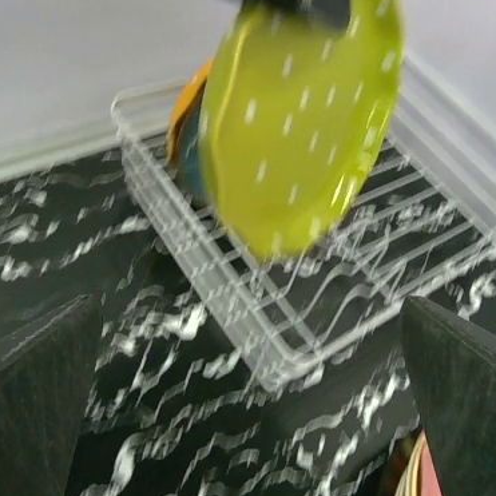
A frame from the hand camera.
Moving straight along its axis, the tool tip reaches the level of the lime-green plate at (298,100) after 7.3 inches.
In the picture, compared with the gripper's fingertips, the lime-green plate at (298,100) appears higher.
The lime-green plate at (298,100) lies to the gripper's right.
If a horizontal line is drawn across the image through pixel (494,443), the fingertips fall above it.
